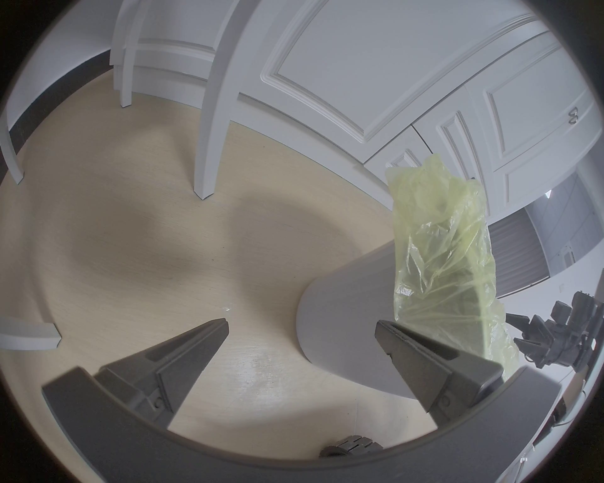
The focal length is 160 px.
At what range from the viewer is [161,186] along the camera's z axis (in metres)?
0.209

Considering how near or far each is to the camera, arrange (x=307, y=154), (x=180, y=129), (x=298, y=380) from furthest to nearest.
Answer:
1. (x=307, y=154)
2. (x=180, y=129)
3. (x=298, y=380)

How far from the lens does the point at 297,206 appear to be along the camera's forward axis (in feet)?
1.166

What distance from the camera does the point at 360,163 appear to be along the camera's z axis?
456 mm

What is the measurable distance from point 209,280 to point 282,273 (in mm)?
118

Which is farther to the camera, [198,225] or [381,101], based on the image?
[381,101]

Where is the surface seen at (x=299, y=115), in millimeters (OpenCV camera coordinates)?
(-6, -307, 333)

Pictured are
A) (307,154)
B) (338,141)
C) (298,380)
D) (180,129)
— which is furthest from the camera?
(307,154)

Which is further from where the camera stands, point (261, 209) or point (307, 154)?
point (307, 154)

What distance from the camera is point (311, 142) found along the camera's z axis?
410mm

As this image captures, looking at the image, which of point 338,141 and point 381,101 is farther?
point 338,141

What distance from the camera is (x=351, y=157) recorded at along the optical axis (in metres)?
0.441

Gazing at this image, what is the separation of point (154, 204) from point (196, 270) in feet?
0.414

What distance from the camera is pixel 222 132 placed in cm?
15.8

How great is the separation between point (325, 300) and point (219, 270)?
0.155 m

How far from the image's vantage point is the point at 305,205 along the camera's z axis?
1.211 ft

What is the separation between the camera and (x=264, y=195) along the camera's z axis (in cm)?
31.8

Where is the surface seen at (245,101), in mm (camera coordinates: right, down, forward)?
(-134, -337, 300)

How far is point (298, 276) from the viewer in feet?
0.948

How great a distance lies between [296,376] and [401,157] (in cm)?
58.9

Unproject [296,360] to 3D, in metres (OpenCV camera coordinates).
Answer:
(-0.009, 0.189, 0.225)

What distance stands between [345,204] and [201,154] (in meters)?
0.389

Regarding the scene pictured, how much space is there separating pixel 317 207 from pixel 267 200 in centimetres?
12.9
